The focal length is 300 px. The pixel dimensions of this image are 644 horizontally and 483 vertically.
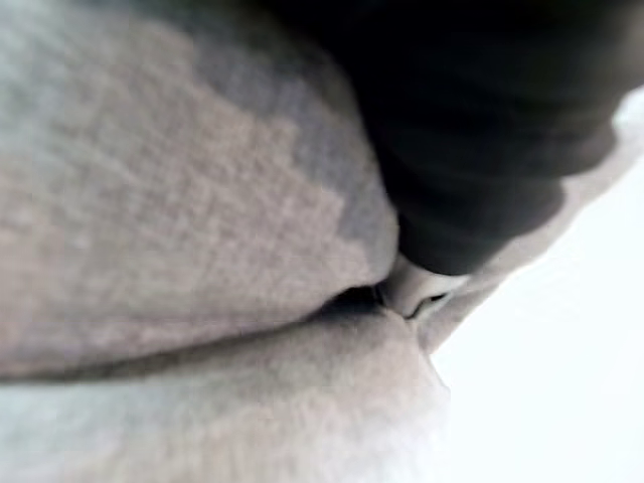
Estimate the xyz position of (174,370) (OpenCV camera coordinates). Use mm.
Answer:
(-32, 25, 63)

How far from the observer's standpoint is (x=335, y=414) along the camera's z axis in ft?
0.247

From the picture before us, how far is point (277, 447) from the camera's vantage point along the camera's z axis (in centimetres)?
6.5

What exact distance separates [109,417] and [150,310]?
0.063ft

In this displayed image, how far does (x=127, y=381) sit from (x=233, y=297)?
2.4 cm

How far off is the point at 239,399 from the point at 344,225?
0.045 meters

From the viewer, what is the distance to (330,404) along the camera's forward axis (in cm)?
7.6

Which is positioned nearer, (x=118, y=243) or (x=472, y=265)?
(x=118, y=243)

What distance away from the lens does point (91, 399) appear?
0.053m

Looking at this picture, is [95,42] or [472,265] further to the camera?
[472,265]

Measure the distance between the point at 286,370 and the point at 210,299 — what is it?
0.084 ft

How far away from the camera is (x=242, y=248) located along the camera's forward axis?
0.062 meters

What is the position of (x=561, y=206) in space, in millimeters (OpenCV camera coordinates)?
(59, -11, 77)

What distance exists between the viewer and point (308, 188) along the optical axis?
6.5 cm

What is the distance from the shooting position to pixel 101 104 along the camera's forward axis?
0.044 meters

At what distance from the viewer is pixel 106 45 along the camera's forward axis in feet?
0.133

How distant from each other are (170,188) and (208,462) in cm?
5.1

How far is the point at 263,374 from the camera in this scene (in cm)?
7.1

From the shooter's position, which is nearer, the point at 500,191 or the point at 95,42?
the point at 95,42

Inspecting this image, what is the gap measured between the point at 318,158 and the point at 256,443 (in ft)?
0.200

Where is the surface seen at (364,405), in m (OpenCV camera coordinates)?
(0.009, 0.041, 0.081)
